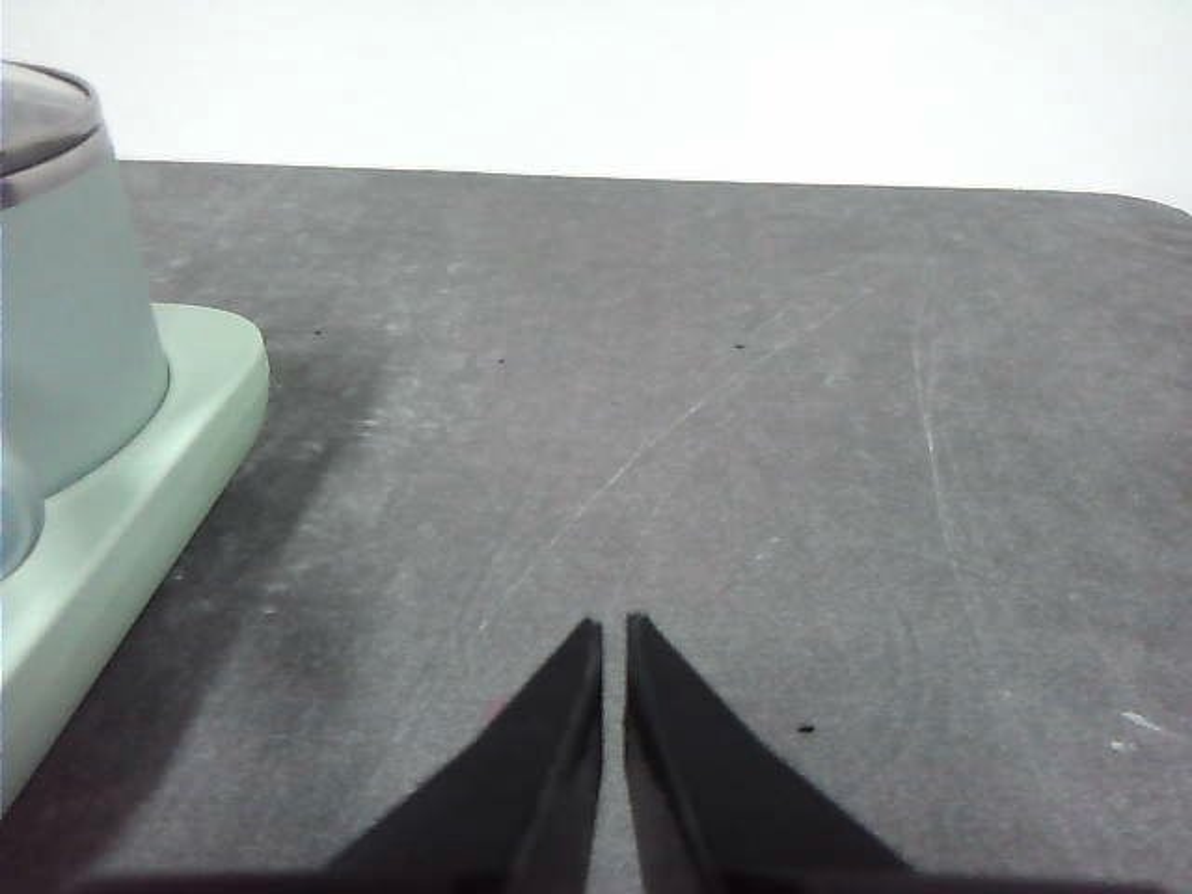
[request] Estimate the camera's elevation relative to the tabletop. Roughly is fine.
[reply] 21 cm
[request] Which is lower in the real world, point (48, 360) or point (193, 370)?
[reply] point (193, 370)
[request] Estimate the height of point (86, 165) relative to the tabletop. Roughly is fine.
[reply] 14 cm
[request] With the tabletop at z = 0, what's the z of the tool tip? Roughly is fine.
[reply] 11 cm
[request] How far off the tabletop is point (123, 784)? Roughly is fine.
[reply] 0 cm
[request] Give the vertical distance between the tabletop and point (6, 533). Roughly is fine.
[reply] 11 cm
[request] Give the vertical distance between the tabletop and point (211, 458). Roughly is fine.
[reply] 4 cm
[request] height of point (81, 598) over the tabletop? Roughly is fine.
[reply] 5 cm
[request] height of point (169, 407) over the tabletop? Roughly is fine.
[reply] 6 cm
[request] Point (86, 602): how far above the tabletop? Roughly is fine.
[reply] 5 cm
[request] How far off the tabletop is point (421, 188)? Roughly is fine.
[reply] 0 cm
